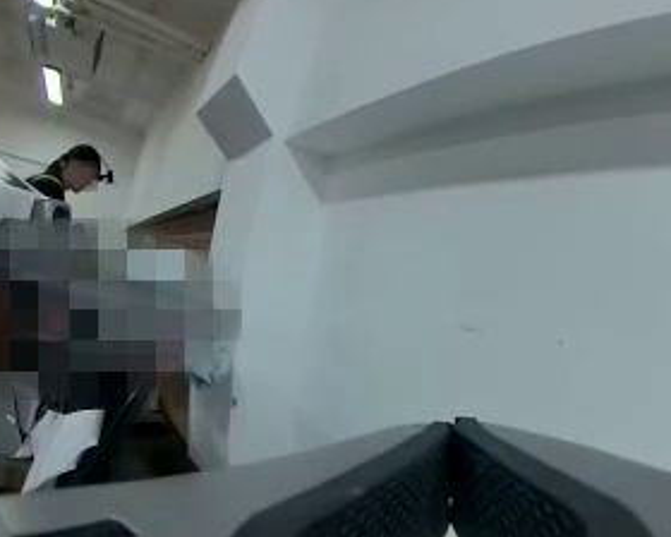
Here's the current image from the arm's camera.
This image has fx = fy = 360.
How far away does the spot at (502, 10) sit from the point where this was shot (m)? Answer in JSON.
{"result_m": 1.00}
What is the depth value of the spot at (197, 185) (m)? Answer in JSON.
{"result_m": 3.73}
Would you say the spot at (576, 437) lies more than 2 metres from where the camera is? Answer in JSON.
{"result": false}
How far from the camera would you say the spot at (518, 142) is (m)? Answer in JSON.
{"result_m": 1.26}
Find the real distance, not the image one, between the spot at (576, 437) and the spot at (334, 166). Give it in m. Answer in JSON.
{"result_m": 1.90}
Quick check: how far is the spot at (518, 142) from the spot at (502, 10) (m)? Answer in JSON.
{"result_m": 0.52}
